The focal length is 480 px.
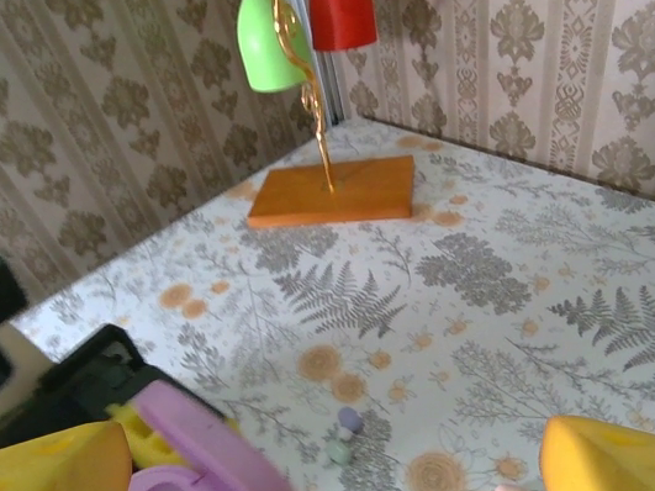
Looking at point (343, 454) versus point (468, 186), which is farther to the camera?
point (468, 186)

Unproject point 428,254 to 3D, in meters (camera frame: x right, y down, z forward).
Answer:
(0.112, 0.010, 0.531)

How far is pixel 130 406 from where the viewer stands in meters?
0.160

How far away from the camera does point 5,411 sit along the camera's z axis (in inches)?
6.43

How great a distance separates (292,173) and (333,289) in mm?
242

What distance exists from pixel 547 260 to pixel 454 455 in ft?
0.761

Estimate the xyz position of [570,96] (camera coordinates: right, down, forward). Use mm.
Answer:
(277, -169, 548)

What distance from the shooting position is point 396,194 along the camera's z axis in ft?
1.983

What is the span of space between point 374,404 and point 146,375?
27.0 centimetres

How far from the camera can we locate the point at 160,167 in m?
0.740

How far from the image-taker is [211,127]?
771 millimetres

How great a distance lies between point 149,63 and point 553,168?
562mm

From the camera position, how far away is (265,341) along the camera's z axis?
0.484 m

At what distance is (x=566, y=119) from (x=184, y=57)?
1.715 ft

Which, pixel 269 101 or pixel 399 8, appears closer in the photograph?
pixel 399 8

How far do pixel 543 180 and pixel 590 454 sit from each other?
571mm

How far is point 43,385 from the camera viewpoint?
173mm

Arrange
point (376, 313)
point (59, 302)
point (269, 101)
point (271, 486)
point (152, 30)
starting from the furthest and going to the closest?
point (269, 101) → point (152, 30) → point (59, 302) → point (376, 313) → point (271, 486)

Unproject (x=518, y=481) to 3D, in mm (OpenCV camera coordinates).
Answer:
(134, 166, 330)

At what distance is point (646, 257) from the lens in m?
0.461

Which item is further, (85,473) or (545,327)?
(545,327)

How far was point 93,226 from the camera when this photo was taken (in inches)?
27.73

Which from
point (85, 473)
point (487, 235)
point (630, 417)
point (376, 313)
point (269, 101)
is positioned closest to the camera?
point (85, 473)
